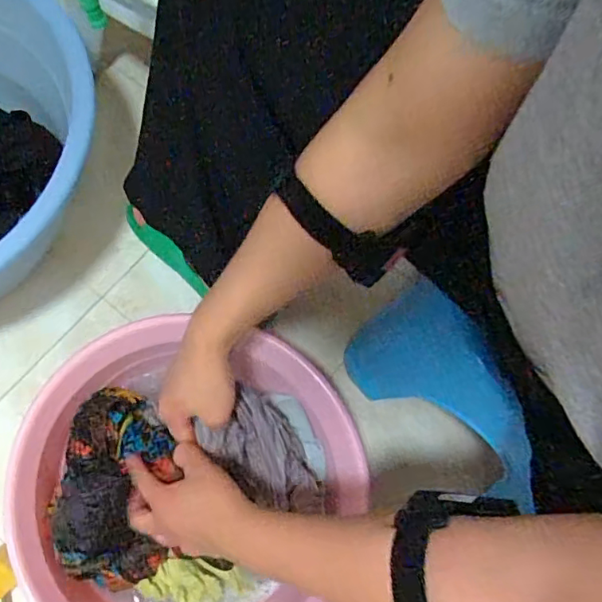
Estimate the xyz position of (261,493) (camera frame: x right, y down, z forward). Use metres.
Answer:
(-0.047, 0.190, 0.539)

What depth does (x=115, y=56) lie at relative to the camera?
0.823 m

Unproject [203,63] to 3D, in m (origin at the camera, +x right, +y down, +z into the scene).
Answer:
(-0.105, -0.235, 0.542)

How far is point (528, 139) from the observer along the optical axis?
0.290 metres

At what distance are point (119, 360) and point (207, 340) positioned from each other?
0.185 m

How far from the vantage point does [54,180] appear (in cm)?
52.8

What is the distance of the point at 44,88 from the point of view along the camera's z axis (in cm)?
69.7

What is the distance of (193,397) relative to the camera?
458 mm

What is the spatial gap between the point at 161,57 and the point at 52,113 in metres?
0.298

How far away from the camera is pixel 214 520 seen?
42.6cm

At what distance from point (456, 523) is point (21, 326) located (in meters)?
0.562

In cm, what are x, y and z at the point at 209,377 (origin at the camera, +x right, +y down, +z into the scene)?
(-8.3, 6.5, 45.3)

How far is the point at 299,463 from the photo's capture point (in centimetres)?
55.1

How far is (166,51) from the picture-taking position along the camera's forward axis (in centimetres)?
51.1

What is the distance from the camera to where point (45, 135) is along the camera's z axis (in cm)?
67.6
